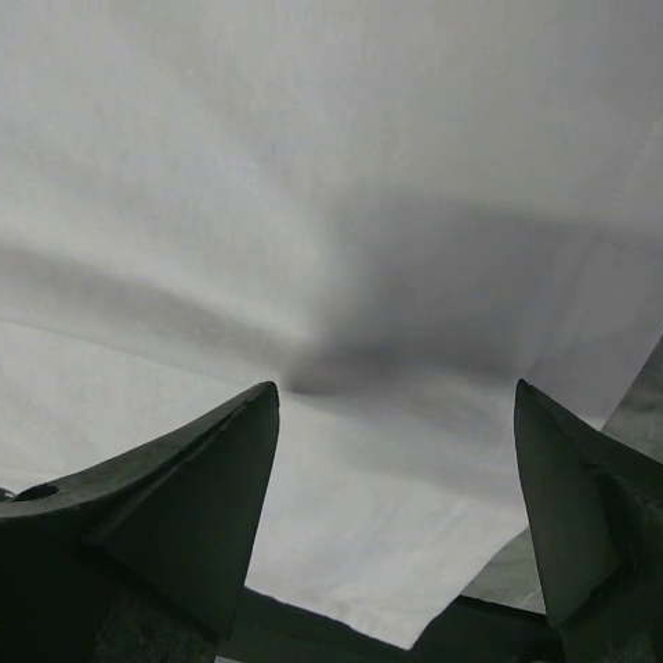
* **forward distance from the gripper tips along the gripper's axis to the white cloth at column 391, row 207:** 2.4 centimeters
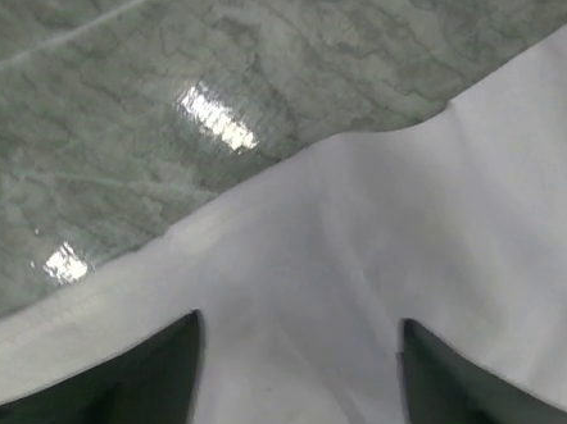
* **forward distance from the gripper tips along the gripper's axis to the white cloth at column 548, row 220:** 6.5 centimeters
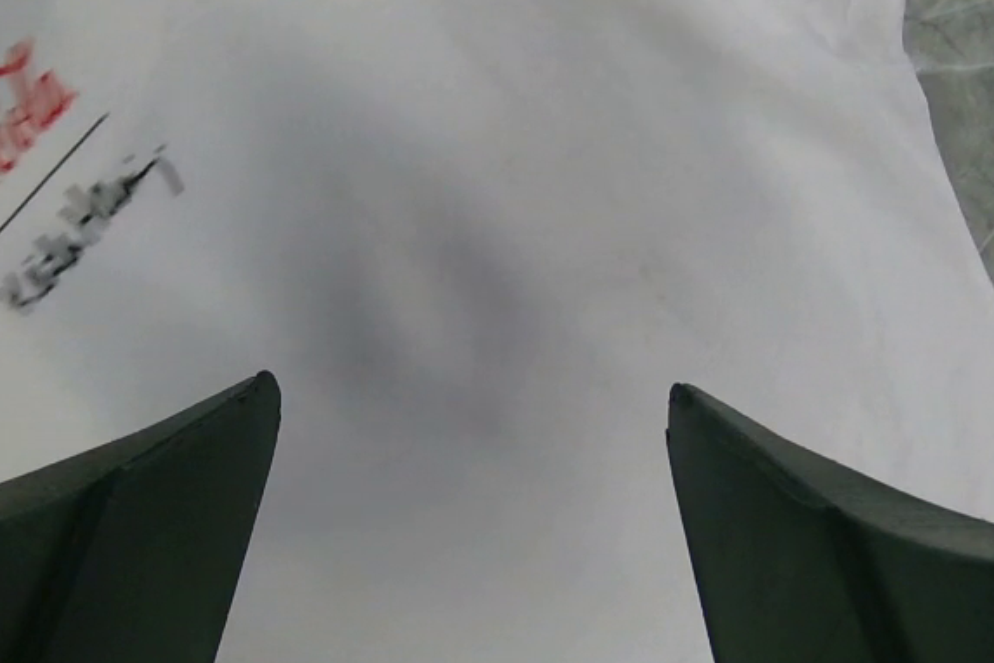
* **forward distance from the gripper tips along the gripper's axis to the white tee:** 11.2 centimeters
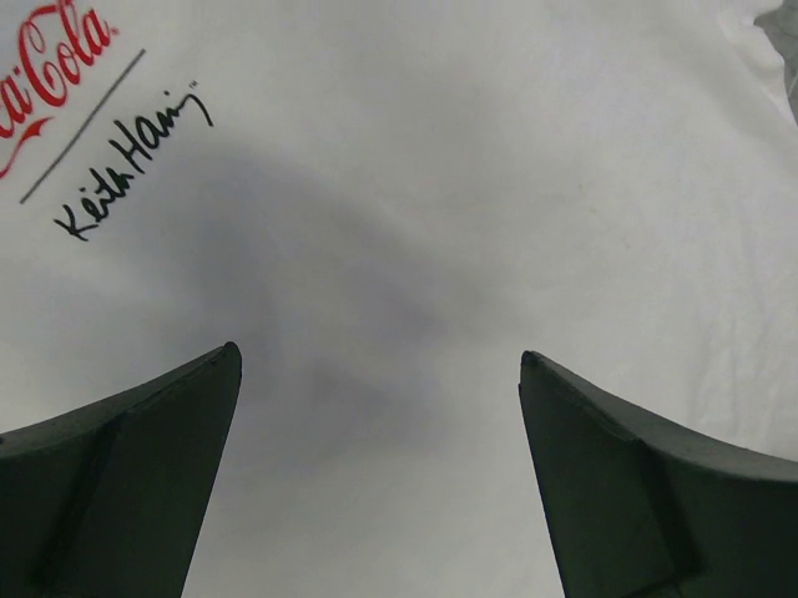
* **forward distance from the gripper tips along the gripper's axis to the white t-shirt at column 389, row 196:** 8.0 centimeters
